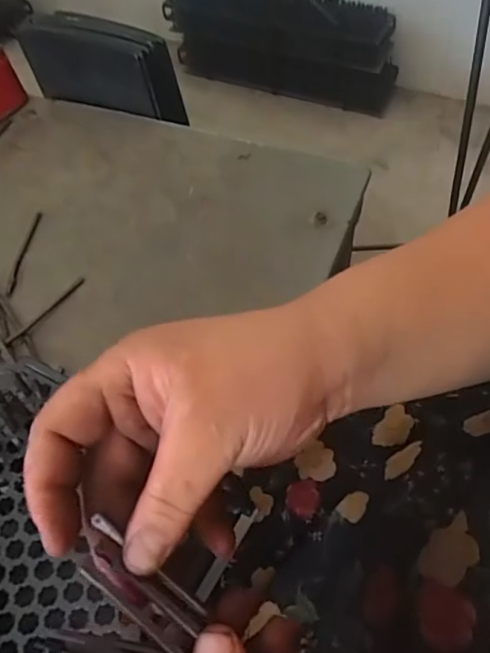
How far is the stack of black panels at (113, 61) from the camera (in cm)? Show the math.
Edge pixels: (18, 43), (176, 74)
Actual size ≈ 17.0 cm
Apparent size = √((176 - 18)² + (74 - 43)²) = 161 px
Focal length ≈ 560 px
Distance from the camera = focal length × actual size / apparent size = 560 × 17.0 / 161 = 59.1 cm
